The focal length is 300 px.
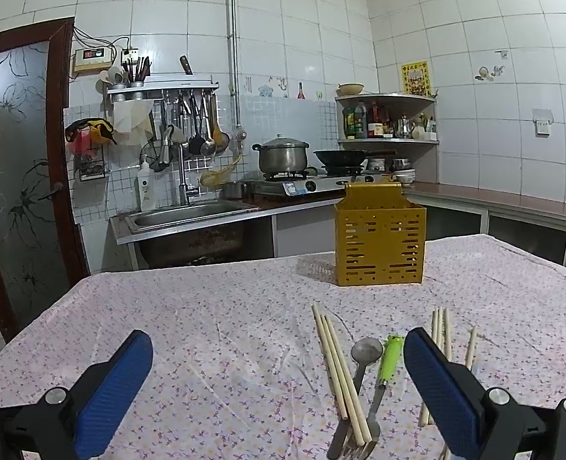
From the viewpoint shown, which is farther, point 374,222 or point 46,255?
point 46,255

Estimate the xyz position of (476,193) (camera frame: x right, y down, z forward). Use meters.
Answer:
(1.140, -0.228, 1.533)

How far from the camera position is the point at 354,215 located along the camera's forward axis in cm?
48.2

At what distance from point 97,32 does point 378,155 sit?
2.10m

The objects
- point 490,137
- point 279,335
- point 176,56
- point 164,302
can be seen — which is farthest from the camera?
point 490,137

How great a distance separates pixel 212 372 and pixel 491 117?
7.199ft

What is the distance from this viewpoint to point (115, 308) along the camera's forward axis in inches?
17.46

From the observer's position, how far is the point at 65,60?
3.564 ft

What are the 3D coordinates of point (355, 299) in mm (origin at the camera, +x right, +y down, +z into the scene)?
(112, 106, 455)

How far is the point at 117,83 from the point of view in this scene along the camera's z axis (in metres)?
1.21

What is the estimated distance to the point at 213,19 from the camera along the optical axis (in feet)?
4.91

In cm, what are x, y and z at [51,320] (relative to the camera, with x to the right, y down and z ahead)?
(-38.4, 14.4, 38.3)

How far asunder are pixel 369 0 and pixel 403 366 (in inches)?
117.07

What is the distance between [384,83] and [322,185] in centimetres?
149.0

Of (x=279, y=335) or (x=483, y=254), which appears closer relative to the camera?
(x=279, y=335)

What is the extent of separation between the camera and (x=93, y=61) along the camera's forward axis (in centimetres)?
115.1

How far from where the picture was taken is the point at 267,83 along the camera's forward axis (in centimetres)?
177.9

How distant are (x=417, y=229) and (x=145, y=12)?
5.789ft

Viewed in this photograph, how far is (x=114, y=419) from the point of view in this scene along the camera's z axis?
6.7cm

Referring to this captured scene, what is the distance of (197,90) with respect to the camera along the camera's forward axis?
1.48 metres

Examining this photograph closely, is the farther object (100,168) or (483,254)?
(100,168)

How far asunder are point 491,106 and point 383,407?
7.037 ft

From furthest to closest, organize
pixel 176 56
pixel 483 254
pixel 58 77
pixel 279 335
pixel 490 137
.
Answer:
pixel 490 137
pixel 176 56
pixel 58 77
pixel 483 254
pixel 279 335
